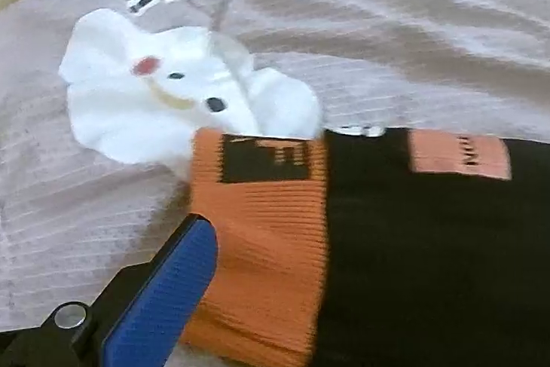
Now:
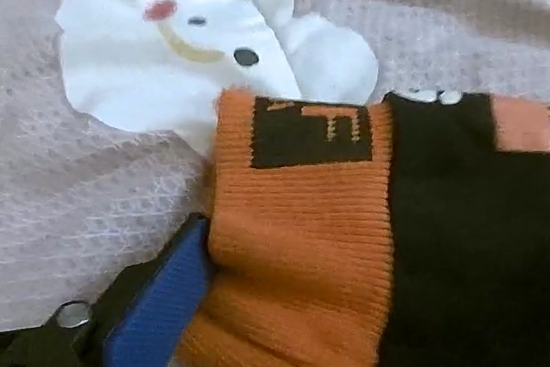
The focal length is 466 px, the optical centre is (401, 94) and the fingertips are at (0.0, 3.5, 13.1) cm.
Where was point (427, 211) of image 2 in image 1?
[356, 220]
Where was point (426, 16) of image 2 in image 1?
[363, 66]
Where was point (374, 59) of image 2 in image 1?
[318, 103]
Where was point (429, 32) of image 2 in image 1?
[364, 80]
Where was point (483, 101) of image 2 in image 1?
[402, 134]
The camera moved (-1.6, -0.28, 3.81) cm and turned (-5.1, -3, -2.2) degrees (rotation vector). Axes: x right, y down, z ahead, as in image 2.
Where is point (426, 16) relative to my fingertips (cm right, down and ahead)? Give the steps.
In image 1: (363, 66)
Lens distortion: small
Corrected for the turn = (363, 66) rotated by (5.1, 3, 2.2) degrees = (389, 23)
Shift in x = 389 − 426 = -37 px
Pixels from centre = 389 − 401 = -12 px
Depth = (focal length × move right − pixels from centre × move ahead) / shift = (466 × (-1.6) − (-12) × 3.81) / (-37) = (-745.6 − (-45.72)) / (-37) = -699.88 / (-37) = 18.9 cm
Right of the camera = (x − centre x) × depth / focal length = (426 − 401) × 18.9 / 466 = 1.0 cm
Down from the camera = (y − centre y) × depth / focal length = (16 − 94) × 18.9 / 466 = -3.2 cm
From the fingertips = (right, down, depth) − fingertips = (1.0, -3.2, 18.9) − (0.0, 3.5, 13.1) = (1.0, -6.7, 5.8) cm
Between the fingers? no
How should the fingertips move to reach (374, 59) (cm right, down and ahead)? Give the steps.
In image 1: (318, 103)
Lens distortion: small
Corrected for the turn = (318, 103) rotated by (5.1, 3, 2.2) degrees = (343, 59)
Shift in x = 343 − 374 = -31 px
Pixels from centre = 343 − 401 = -58 px
Depth = (focal length × move right − pixels from centre × move ahead) / shift = (466 × (-1.6) − (-58) × 3.81) / (-31) = (-745.6 − (-220.98)) / (-31) = -524.62 / (-31) = 16.9 cm
Right of the camera = (x − centre x) × depth / focal length = (374 − 401) × 16.9 / 466 = -1.0 cm
Down from the camera = (y − centre y) × depth / focal length = (59 − 94) × 16.9 / 466 = -1.3 cm
From the fingertips = (right, down, depth) − fingertips = (-1.0, -1.3, 16.9) − (0.0, 3.5, 13.1) = (-1.0, -4.8, 3.8) cm
Between the fingers? no
